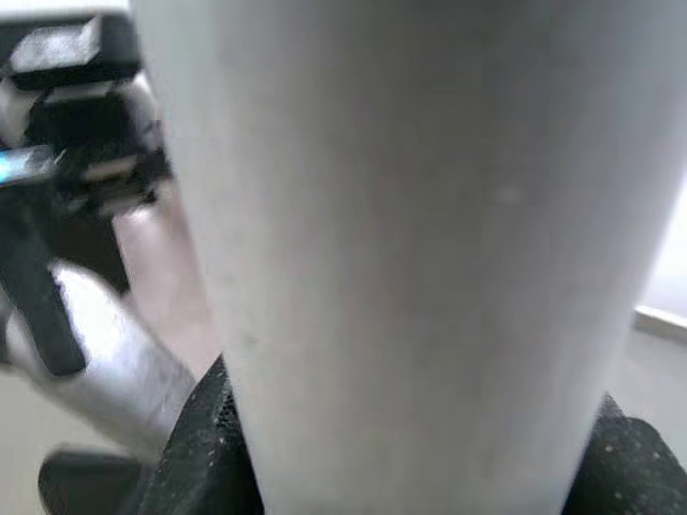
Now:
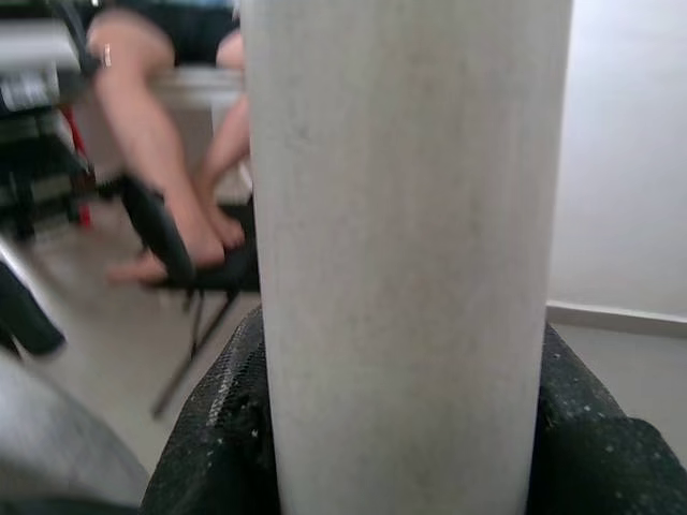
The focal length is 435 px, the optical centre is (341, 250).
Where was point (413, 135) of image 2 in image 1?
out of view
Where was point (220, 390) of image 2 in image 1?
on the gripper
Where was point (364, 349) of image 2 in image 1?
out of view
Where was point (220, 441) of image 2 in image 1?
on the gripper
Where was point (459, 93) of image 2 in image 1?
out of view
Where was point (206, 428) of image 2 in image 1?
on the gripper
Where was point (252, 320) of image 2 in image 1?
on the gripper
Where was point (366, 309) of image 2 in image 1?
out of view
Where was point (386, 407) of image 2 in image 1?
out of view
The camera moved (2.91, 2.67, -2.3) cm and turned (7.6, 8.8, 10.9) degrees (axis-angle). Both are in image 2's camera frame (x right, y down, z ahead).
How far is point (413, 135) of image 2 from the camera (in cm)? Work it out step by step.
Same point in image 1: out of view, so can't triangulate
Depth ~ 5.4 cm
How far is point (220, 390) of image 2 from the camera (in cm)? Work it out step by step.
Same point in image 1: it moves with the camera, so can't triangulate
Depth ~ 6.3 cm
